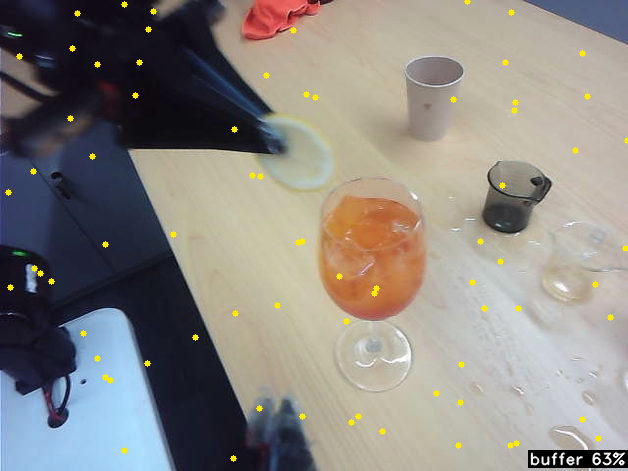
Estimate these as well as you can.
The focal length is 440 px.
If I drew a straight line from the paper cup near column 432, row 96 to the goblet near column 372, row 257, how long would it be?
Approx. 36 cm.
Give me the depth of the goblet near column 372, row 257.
Approx. 28 cm.
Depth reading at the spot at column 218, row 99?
Approx. 23 cm.
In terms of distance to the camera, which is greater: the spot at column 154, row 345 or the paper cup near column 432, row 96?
The spot at column 154, row 345.
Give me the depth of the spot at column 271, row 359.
Approx. 44 cm.
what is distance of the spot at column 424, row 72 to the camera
Approx. 61 cm.
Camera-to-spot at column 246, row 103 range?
Approx. 24 cm.
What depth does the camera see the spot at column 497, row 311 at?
Approx. 45 cm.
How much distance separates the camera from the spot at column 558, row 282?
Approx. 46 cm.
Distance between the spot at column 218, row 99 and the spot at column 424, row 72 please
Approx. 45 cm.
